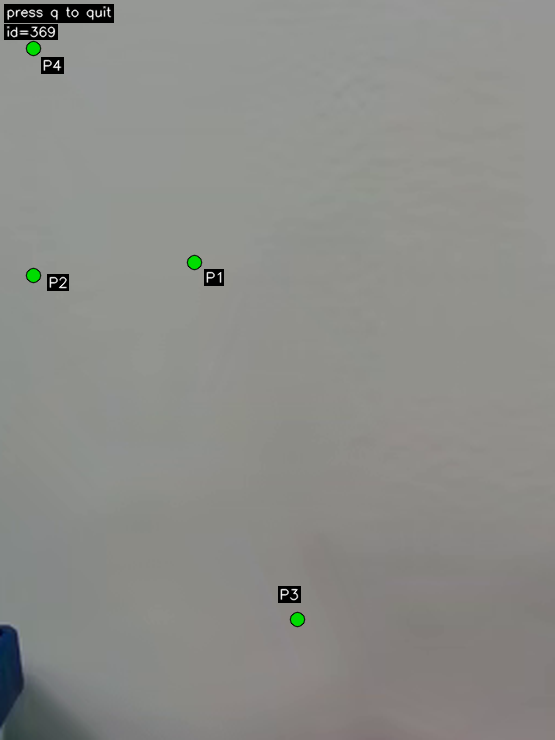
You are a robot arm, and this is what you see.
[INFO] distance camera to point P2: 0.246 metres
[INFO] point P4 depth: 0.221 metres
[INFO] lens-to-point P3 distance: 0.252 metres
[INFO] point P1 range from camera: 0.223 metres
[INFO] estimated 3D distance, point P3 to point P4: 0.171 metres
